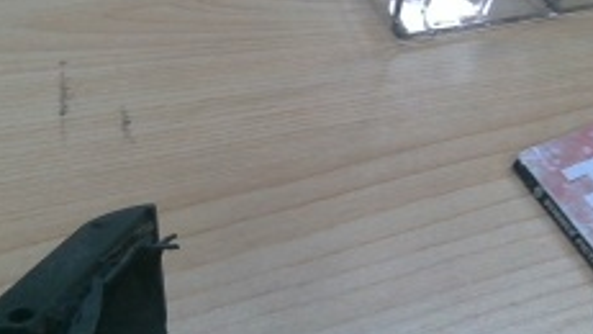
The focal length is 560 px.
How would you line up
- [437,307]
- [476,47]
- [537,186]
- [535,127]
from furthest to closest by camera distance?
[476,47] > [535,127] > [537,186] > [437,307]

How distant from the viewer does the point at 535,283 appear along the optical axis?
16.7 cm

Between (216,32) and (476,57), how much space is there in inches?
4.23

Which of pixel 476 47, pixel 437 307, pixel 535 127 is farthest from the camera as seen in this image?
pixel 476 47

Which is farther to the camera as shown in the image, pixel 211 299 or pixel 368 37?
pixel 368 37

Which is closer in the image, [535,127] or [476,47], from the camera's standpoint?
[535,127]

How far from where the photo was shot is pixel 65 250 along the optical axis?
0.076 metres

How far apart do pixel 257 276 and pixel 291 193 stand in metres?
0.032

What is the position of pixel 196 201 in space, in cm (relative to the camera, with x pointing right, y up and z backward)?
(-3.2, -1.1, -18.2)

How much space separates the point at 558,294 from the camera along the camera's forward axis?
165 millimetres

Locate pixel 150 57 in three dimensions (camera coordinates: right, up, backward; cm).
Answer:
(-5.7, 4.2, -22.3)

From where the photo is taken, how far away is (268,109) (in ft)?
0.685

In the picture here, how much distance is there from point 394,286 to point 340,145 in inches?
2.23

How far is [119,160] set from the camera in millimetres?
192

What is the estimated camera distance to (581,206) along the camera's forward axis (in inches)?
6.96

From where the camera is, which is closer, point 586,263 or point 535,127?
point 586,263

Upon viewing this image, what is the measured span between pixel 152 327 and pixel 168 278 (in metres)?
0.083

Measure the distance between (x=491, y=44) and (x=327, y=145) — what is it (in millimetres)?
93

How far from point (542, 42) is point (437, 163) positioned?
89 mm

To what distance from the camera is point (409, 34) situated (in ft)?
0.776

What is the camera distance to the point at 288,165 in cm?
19.3

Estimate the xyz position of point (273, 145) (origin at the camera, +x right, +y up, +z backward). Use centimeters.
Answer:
(-0.8, 0.7, -19.8)

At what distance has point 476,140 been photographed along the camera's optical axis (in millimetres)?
203
